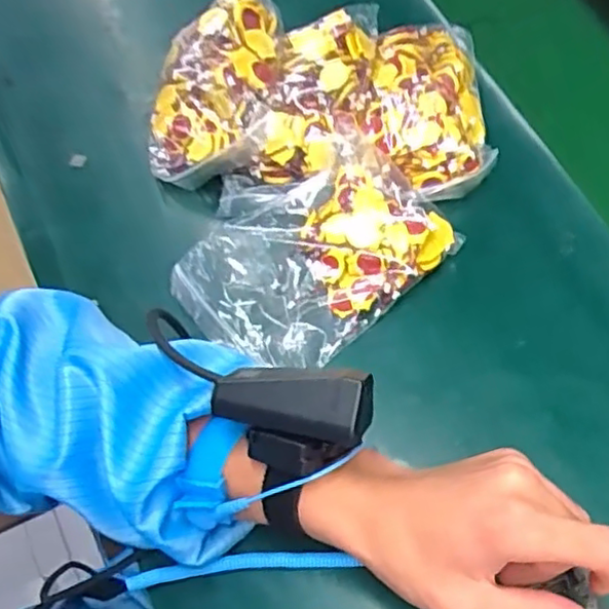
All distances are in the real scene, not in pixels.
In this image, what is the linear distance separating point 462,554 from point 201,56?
0.384 m

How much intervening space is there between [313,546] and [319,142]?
0.874ft

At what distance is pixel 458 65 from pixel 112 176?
0.259 meters

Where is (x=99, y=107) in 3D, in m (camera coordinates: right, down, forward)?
(-0.144, -0.138, 0.576)

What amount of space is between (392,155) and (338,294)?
107 millimetres

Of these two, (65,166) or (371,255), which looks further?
(65,166)

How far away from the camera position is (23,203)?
0.529 meters

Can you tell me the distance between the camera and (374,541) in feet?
0.922

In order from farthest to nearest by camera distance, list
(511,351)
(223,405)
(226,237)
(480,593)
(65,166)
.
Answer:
1. (65,166)
2. (226,237)
3. (511,351)
4. (223,405)
5. (480,593)

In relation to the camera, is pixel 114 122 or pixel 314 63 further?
pixel 114 122

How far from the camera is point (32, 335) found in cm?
38.0

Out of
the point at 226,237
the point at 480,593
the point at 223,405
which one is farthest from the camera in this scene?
the point at 226,237

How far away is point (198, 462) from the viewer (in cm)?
33.1

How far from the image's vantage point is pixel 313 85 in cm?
48.4

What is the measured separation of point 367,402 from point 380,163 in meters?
0.218

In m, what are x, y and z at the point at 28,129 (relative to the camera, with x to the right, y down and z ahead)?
(-0.198, -0.121, 0.588)

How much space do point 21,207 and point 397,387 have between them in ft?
0.988

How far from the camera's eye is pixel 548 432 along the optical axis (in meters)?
0.363

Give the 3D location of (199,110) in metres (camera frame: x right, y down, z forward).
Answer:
(-0.062, -0.122, 0.496)

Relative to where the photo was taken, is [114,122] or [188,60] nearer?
[188,60]

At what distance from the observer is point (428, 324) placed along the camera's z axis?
16.42 inches

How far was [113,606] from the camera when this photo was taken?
55.2 centimetres

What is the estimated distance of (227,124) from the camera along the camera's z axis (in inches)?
19.06
